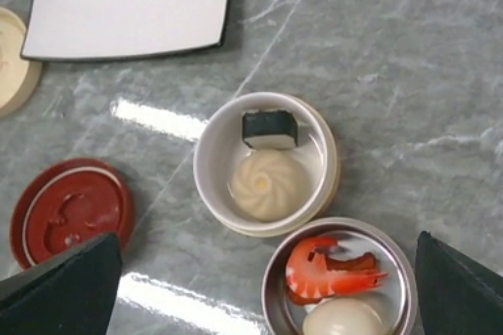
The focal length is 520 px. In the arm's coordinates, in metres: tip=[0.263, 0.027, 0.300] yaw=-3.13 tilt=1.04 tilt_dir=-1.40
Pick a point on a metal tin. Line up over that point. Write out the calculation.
Metal tin: pixel (394, 302)
Spot straight below the gripper: (366, 252)
Gap right in the picture ≈ 0.021 m
Gap up in the picture ≈ -0.039 m
Picture right, in the arm's axes = (cos(yaw), sin(yaw)) = (cos(-3.13), sin(-3.13)) = (-1.000, -0.012)
Picture up, in the arm's axes = (-sin(yaw), cos(yaw)) = (0.012, -1.000)
Move = gap right × picture right + gap up × picture up = 0.021 × (-1.000, -0.012) + (-0.039) × (0.012, -1.000) = (-0.021, 0.039) m
Target = tip + move = (0.263, 0.027) + (-0.021, 0.039) = (0.242, 0.066) m
Distance to move = √((-0.021)² + 0.039²) = 0.044 m
Lined up before moving (within 0.02 m)? 0.044 ≥ 0.02, so no
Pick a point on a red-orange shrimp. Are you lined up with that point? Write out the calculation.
Red-orange shrimp: pixel (315, 276)
Spot straight below the gripper: (366, 252)
Gap right in the picture ≈ -0.035 m
Gap up in the picture ≈ -0.019 m
Picture right, in the arm's axes = (cos(yaw), sin(yaw)) = (cos(-3.13), sin(-3.13)) = (-1.000, -0.012)
Picture up, in the arm's axes = (-sin(yaw), cos(yaw)) = (0.012, -1.000)
Move = gap right × picture right + gap up × picture up = -0.035 × (-1.000, -0.012) + (-0.019) × (0.012, -1.000) = (0.035, 0.019) m
Target = tip + move = (0.263, 0.027) + (0.035, 0.019) = (0.298, 0.046) m
Distance to move = √(0.035² + 0.019²) = 0.040 m
Lined up (within 0.02 m)? 0.040 ≥ 0.02, so no
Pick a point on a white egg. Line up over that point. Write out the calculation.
White egg: pixel (344, 330)
Spot straight below the gripper: (366, 252)
Gap right in the picture ≈ -0.015 m
Gap up in the picture ≈ -0.057 m
Picture right, in the arm's axes = (cos(yaw), sin(yaw)) = (cos(-3.13), sin(-3.13)) = (-1.000, -0.012)
Picture up, in the arm's axes = (-sin(yaw), cos(yaw)) = (0.012, -1.000)
Move = gap right × picture right + gap up × picture up = -0.015 × (-1.000, -0.012) + (-0.057) × (0.012, -1.000) = (0.014, 0.057) m
Target = tip + move = (0.263, 0.027) + (0.014, 0.057) = (0.277, 0.084) m
Distance to move = √(0.014² + 0.057²) = 0.059 m
Lined up before moving (within 0.02 m)? 0.059 ≥ 0.02, so no
